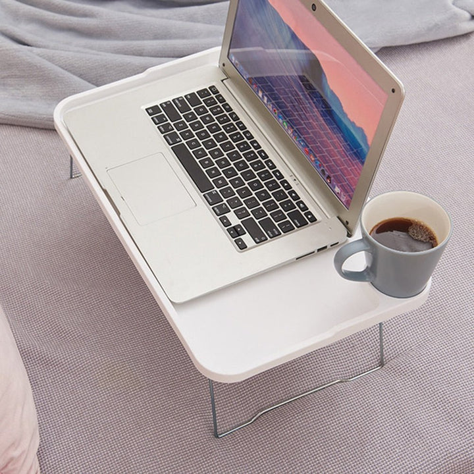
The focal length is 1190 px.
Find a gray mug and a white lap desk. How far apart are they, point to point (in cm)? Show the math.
Gray mug: pixel (393, 261), depth ≈ 132.3 cm
White lap desk: pixel (257, 301), depth ≈ 139.5 cm
Gap in the image plane ≈ 15.8 cm
Depth gap = 139.5 - 132.3 = 7.2 cm
Straight-line distance = sqrt(gap in the image plane^2 + depth gap^2) = sqrt(15.8^2 + 7.2^2) = 17.4 cm
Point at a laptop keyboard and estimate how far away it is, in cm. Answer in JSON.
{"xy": [229, 168], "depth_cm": 149.8}
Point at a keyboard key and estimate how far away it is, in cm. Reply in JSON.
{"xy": [192, 168], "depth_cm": 149.9}
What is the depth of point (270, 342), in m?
1.36
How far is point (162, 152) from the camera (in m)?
1.52
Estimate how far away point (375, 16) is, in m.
2.03
